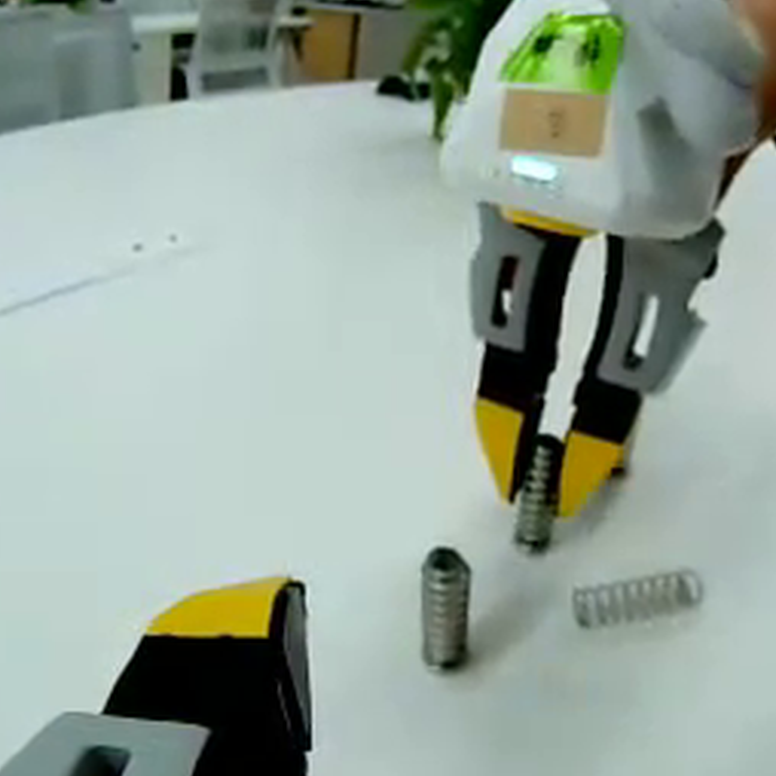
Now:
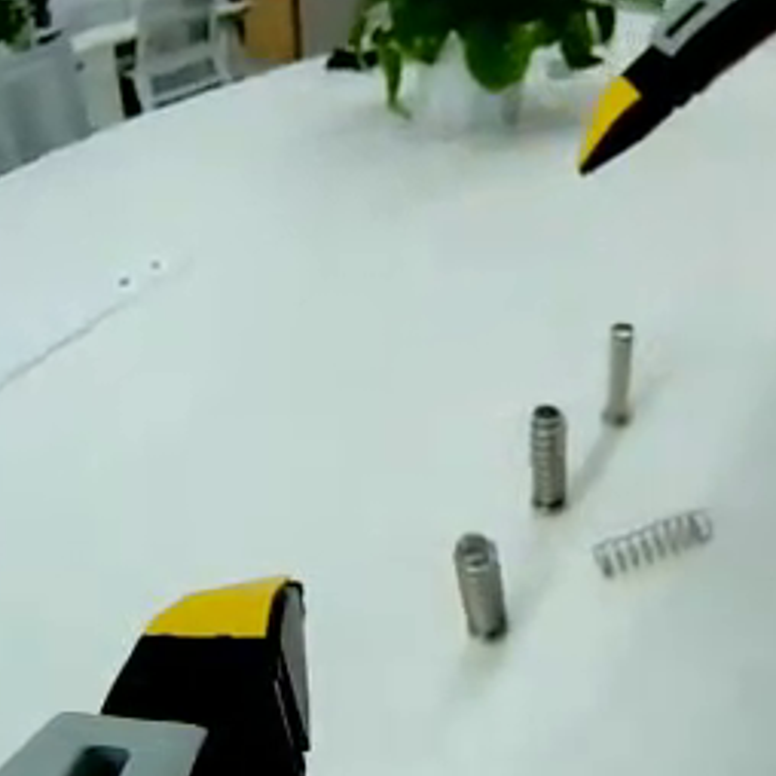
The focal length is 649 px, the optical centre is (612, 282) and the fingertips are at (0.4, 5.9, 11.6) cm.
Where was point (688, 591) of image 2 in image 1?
[671, 654]
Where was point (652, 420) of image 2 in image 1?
[648, 474]
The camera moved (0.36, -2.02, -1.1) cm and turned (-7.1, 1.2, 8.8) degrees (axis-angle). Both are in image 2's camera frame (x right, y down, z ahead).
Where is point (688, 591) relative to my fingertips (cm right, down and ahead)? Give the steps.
In image 1: (671, 654)
Lens distortion: too large to triangulate
Depth: about 25.6 cm
Right of the camera: about 3.3 cm
Down from the camera: about 13.3 cm
From the fingertips = (right, down, depth) - fingertips = (3.3, 13.3, 25.6) - (0.4, 5.9, 11.6) = (2.9, 7.4, 14.0) cm
Between the fingers? no
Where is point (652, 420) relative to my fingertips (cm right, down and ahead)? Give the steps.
In image 1: (648, 474)
Lens distortion: too large to triangulate
Depth: about 35.2 cm
Right of the camera = (x - centre x) * depth / focal length = (652 - 612) * 35.2 / 649 = 2.2 cm
Down from the camera = (y - centre y) * depth / focal length = (420 - 282) * 35.2 / 649 = 7.5 cm
From the fingertips = (right, down, depth) - fingertips = (2.2, 7.5, 35.2) - (0.4, 5.9, 11.6) = (1.8, 1.6, 23.6) cm
Between the fingers? no
